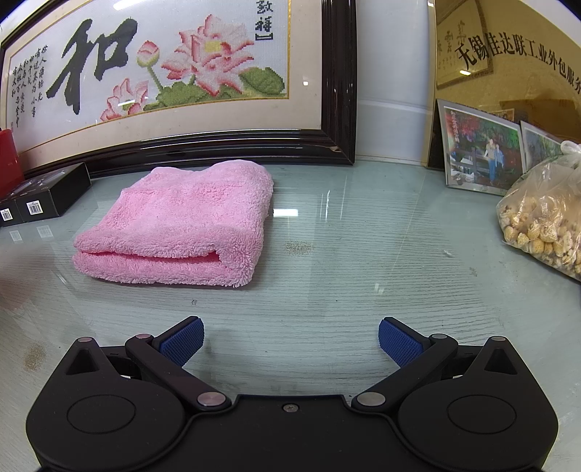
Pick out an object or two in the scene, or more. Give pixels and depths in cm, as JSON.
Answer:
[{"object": "framed embroidery", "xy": [163, 72], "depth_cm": 30.6}, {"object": "pink fluffy towel", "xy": [182, 224], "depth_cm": 20.1}]

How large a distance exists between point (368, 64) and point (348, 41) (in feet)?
0.274

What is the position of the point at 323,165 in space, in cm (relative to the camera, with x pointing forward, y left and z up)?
(37.2, -4.3, 12.9)

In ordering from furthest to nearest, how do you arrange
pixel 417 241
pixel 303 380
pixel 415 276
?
pixel 417 241, pixel 415 276, pixel 303 380

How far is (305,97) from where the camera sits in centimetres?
32.7

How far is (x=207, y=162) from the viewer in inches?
14.39

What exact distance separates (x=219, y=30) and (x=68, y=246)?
1.146 ft

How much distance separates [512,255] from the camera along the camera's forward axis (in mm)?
218

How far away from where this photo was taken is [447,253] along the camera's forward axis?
220mm

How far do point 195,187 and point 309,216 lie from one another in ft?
0.374

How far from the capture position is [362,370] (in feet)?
0.455

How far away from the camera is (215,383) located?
13.1cm

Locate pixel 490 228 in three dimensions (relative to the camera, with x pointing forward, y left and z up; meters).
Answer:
(0.258, -0.231, 0.032)

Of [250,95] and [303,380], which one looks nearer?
[303,380]

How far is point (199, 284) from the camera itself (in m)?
0.182

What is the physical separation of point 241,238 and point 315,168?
0.223 metres

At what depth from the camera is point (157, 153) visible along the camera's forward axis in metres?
0.356

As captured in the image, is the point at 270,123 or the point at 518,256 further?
the point at 270,123
